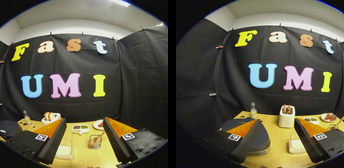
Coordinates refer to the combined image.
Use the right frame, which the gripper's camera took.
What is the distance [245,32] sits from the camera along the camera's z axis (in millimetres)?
858

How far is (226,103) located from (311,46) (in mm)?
1398

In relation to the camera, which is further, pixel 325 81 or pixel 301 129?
pixel 325 81

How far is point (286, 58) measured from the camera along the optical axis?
2.487 feet

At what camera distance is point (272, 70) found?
0.81 metres

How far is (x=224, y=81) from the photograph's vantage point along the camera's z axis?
3.092ft

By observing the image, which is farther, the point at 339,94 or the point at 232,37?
the point at 232,37

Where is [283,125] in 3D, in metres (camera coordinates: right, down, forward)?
(0.170, 0.385, 0.502)

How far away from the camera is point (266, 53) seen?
2.684 ft

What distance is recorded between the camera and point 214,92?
35.10 inches

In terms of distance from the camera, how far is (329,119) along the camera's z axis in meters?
0.42

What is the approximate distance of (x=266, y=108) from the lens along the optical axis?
82.9 centimetres

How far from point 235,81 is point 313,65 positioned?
0.95 meters

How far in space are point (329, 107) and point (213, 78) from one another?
1.62 metres

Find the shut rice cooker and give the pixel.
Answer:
(261, 140)

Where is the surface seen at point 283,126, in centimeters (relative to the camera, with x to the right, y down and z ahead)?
(17.2, 41.0, 50.3)

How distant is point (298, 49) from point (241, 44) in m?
0.74
